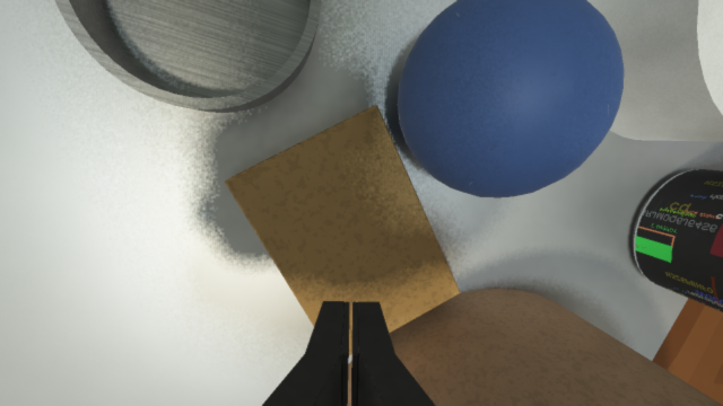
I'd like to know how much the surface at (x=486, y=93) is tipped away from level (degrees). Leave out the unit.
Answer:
37
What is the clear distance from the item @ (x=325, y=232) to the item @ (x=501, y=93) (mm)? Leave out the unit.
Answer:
5
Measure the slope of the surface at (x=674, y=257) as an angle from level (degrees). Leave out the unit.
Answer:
90
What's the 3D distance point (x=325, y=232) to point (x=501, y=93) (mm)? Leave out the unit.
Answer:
78
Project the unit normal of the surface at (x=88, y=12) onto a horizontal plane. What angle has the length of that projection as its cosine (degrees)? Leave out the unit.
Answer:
0
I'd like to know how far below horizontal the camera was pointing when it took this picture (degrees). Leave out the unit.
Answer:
74
